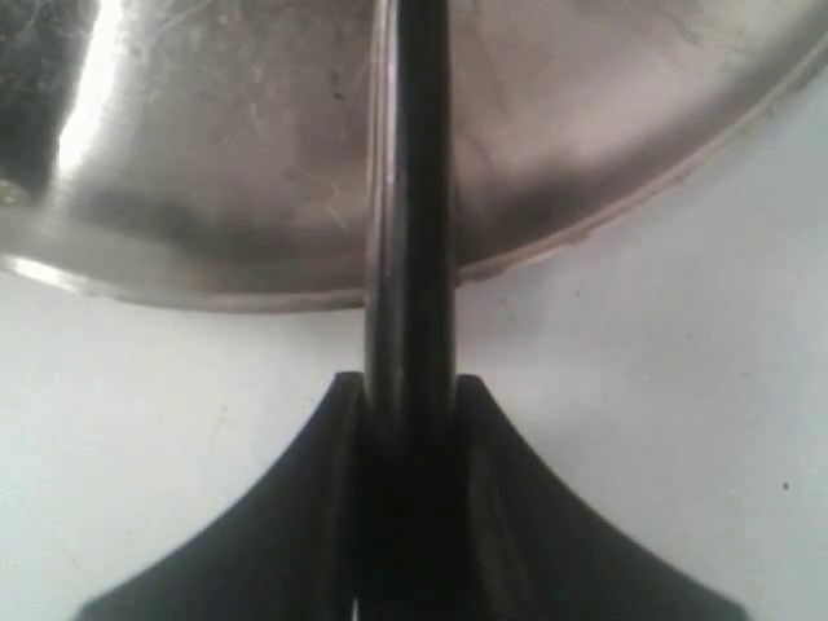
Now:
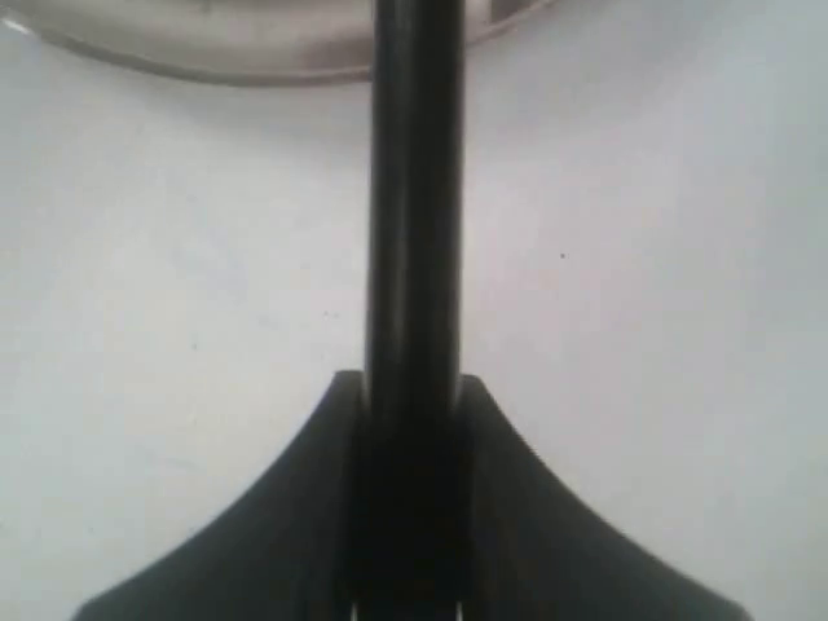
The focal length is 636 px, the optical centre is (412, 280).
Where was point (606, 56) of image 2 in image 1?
[793, 204]
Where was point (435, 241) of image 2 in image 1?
moved
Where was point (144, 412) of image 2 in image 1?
out of view
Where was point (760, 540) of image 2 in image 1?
out of view
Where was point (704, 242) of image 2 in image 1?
out of view
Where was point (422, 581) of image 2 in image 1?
moved
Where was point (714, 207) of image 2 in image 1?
out of view
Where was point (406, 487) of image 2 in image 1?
moved
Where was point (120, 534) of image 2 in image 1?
out of view
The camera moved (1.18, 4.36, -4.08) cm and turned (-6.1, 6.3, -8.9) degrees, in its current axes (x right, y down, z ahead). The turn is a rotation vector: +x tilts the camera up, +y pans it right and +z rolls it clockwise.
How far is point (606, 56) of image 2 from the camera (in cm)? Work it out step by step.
Same point in image 1: (793, 204)
Lens distortion: small
With the camera's turn undone = (793, 204) rotated by (6.1, -6.3, 8.9) degrees = (720, 193)
Shift in y = 193 − 56 = 137 px
Pixels from centre = 193 − 280 = -87 px
Depth = (focal length × move down − pixels from centre × move ahead) ÷ shift = (636 × 4.36 − (-87) × (-4.08)) ÷ 137 = (2772.96 − 354.96) ÷ 137 = 2418 ÷ 137 = 17.6 cm
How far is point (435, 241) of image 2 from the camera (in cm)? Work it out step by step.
Same point in image 1: it moved, so can't triangulate
Depth by eye ≈ 10.5 cm
